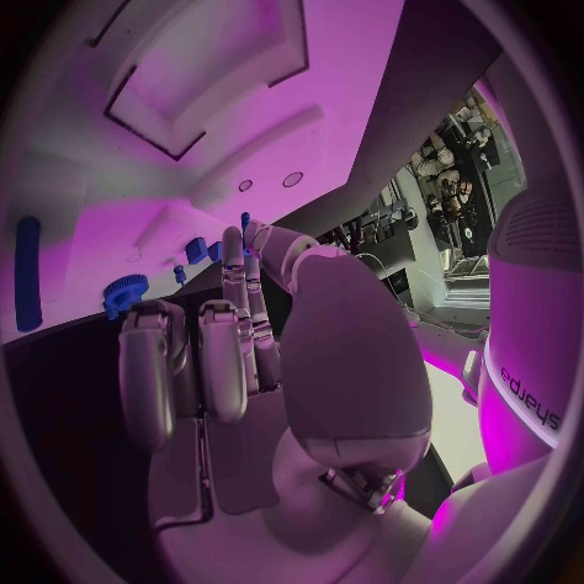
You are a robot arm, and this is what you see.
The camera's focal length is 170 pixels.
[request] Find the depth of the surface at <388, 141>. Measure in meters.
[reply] 0.160
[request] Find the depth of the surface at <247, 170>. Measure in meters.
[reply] 0.107
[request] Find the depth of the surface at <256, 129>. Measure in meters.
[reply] 0.082
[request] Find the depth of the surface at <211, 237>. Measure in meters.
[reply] 0.172
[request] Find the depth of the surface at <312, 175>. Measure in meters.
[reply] 0.164
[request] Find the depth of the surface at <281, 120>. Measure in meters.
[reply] 0.083
